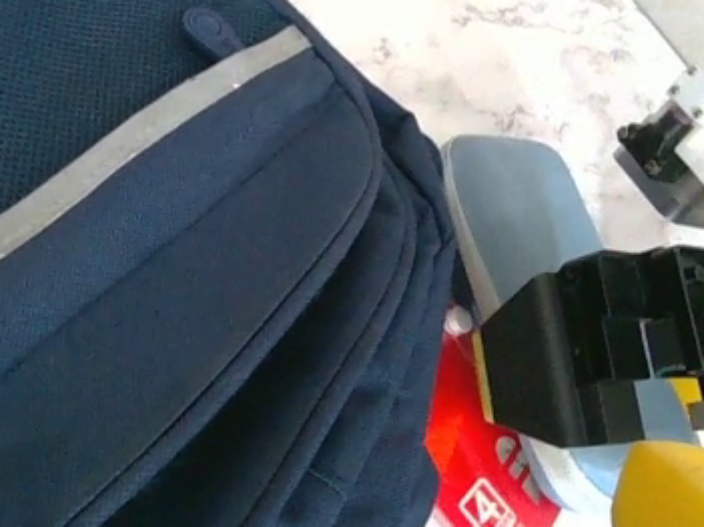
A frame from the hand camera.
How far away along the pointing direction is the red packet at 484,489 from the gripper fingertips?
15.4 cm more.
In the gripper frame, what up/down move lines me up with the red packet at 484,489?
Shift 16.9 cm down.
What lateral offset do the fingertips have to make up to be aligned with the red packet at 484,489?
8.1 cm right or so.
